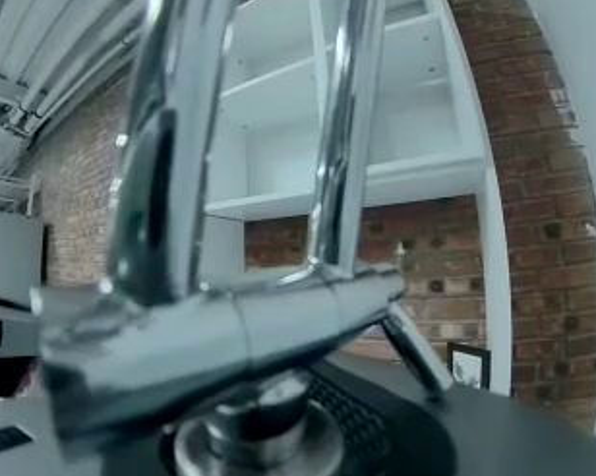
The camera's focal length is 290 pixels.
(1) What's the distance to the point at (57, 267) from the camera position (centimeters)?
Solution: 201.0
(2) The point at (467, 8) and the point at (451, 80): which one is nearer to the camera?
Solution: point at (451, 80)
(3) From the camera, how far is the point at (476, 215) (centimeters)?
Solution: 69.3
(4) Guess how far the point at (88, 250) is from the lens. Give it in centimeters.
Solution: 170.3
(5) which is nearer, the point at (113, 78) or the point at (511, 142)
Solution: point at (511, 142)
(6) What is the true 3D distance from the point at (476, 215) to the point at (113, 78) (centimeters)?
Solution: 243.4
